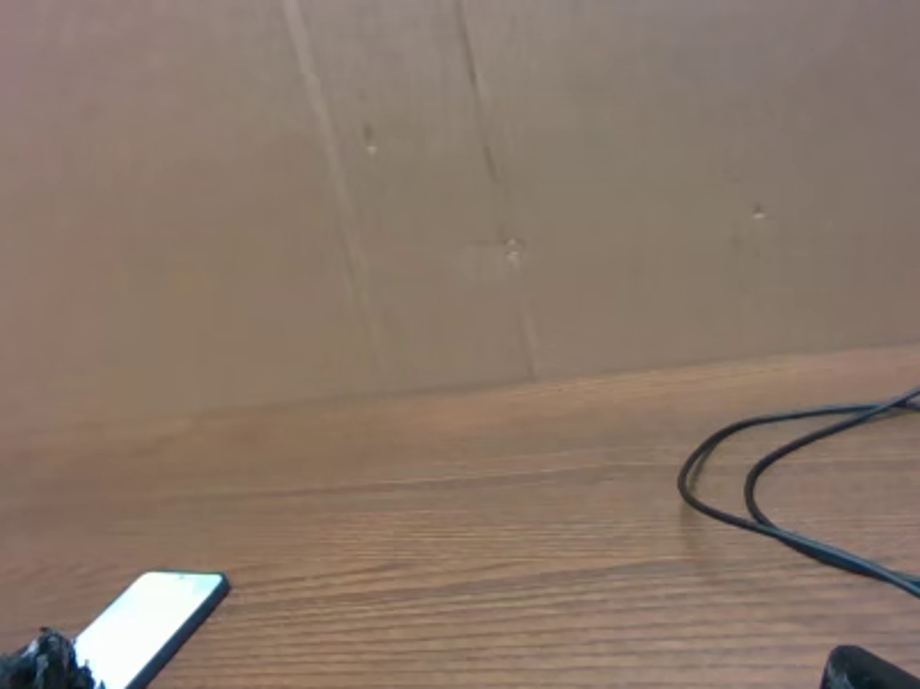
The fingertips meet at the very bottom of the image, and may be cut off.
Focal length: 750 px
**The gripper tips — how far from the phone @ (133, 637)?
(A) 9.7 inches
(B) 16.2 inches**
B

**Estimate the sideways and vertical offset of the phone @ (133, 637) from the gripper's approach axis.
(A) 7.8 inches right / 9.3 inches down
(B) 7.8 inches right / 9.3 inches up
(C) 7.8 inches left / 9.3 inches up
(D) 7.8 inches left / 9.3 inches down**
D

